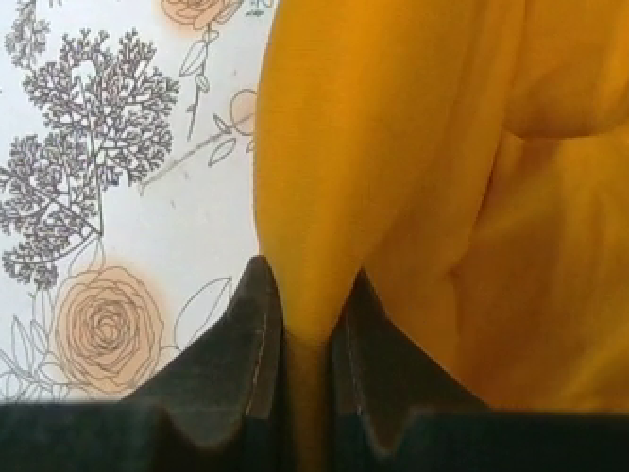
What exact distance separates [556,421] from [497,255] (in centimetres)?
12.7

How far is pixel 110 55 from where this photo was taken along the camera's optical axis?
0.726 feet

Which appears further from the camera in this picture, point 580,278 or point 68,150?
point 68,150

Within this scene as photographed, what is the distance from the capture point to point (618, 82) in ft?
0.505

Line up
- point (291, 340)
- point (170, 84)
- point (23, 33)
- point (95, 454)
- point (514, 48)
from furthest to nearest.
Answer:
point (23, 33), point (170, 84), point (514, 48), point (291, 340), point (95, 454)

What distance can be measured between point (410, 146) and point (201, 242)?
96mm

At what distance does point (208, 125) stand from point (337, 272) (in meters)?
0.109

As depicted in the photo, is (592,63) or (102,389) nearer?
(592,63)

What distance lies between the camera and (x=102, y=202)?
22.2 cm

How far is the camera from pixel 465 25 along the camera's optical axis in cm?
13.6

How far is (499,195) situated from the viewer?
0.156 m

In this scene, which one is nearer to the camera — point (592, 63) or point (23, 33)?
point (592, 63)

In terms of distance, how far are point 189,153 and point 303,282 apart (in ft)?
0.363

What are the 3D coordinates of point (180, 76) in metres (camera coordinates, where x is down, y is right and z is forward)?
(-0.046, -0.039, 0.211)

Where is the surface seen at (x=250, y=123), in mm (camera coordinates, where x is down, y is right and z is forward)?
(-31, -18, 202)

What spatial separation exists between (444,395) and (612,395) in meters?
0.085

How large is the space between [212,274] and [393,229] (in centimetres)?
7.6

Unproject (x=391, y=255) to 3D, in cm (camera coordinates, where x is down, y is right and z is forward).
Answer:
(0.4, 1.5, 14.6)

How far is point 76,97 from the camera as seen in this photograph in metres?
0.226

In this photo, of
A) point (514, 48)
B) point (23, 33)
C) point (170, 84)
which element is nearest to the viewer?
point (514, 48)

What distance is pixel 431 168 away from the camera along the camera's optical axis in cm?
14.6

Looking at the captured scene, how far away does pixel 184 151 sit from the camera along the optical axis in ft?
0.691

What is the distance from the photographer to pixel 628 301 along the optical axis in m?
0.152
